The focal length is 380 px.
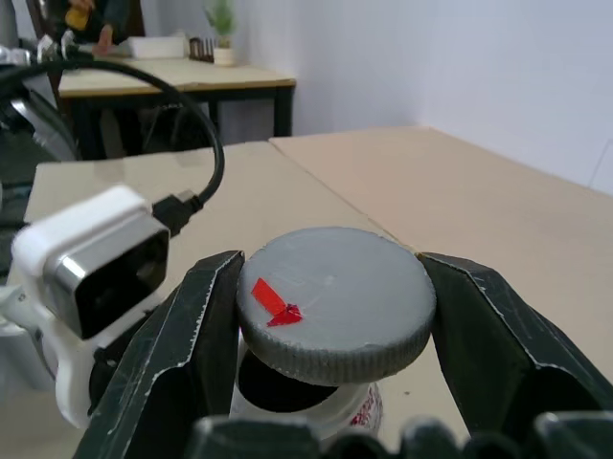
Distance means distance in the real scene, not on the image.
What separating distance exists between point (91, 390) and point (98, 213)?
78mm

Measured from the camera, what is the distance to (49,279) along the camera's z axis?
0.395 ft

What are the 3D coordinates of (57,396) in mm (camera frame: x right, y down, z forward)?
(-99, 68, 153)

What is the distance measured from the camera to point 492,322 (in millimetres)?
66

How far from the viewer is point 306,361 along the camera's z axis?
0.246ft

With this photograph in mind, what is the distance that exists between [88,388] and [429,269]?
0.478 ft

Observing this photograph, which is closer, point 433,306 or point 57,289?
point 433,306

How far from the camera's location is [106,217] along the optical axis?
0.428 ft

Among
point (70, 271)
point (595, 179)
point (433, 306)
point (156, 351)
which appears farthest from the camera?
point (595, 179)

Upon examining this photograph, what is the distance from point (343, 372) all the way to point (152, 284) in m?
0.113

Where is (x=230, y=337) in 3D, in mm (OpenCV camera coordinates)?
(-15, 23, 82)

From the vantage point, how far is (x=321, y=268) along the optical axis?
9.5 centimetres

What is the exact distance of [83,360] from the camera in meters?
0.151

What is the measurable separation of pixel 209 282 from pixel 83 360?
0.109 m

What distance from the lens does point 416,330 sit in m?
0.078

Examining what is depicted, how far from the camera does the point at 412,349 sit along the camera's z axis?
0.078 meters

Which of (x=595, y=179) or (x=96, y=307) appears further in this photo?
(x=595, y=179)

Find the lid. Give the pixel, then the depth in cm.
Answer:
[335,296], 8.6 cm
